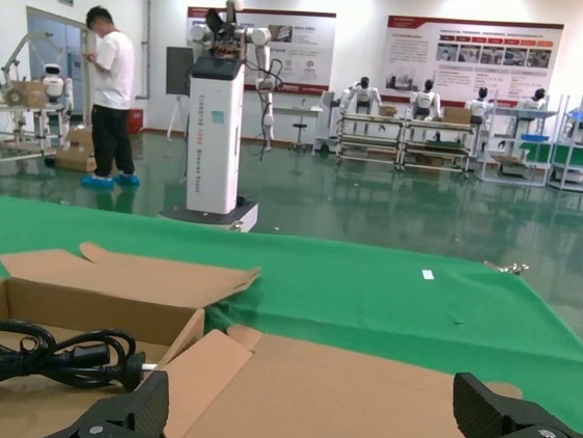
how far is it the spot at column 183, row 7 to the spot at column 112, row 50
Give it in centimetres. About 353.1cm.
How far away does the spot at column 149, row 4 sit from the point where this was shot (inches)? Depth: 251.5in.
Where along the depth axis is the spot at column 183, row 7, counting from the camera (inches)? The depth is 247.5in.
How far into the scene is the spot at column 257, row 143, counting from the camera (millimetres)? Around 6205mm.
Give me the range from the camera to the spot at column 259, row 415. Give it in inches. About 13.6in from the camera.
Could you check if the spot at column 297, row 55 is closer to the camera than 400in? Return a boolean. True
